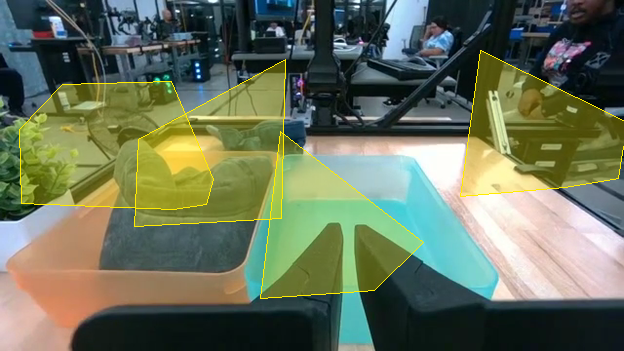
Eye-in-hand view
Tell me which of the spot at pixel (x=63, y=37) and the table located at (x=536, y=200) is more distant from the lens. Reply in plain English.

That's the spot at pixel (x=63, y=37).

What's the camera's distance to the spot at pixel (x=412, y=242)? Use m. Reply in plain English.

I'd say 0.379 metres.

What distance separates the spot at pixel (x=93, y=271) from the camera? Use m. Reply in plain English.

Looks like 0.234 metres.

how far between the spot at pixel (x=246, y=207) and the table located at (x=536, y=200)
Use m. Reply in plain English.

approx 0.430 metres

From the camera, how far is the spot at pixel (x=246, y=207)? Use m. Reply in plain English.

It's 0.343 metres away.

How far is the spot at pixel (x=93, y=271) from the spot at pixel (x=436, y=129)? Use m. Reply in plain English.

Roughly 0.739 metres in a straight line.

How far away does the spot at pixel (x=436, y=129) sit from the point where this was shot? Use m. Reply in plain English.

Roughly 0.775 metres.

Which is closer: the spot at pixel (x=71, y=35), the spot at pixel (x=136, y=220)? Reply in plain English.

The spot at pixel (x=136, y=220) is nearer.

